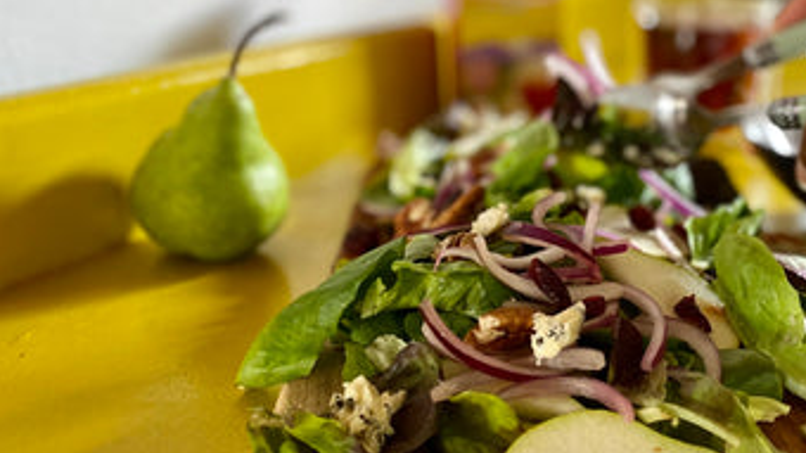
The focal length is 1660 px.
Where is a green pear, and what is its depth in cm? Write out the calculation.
Location: (214, 176)
Edges: (190, 254), (261, 20)
Apparent size = √((261 − 190)² + (254 − 20)²) = 245 px
True size ≈ 11.0 cm
Distance = focal length × true size ÷ apparent size = 1660 × 11.0 ÷ 245 = 74.5 cm
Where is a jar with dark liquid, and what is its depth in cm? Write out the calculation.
Location: (705, 36)
Edges: (636, 17), (757, 41)
Apparent size = √((757 − 636)² + (41 − 17)²) = 123 px
True size ≈ 8.2 cm
Distance = focal length × true size ÷ apparent size = 1660 × 8.2 ÷ 123 = 110.7 cm
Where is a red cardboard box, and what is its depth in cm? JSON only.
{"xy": [503, 15], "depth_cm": 103.0}
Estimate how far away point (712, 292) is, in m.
0.64
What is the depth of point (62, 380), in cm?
64.8
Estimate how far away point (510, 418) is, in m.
0.58
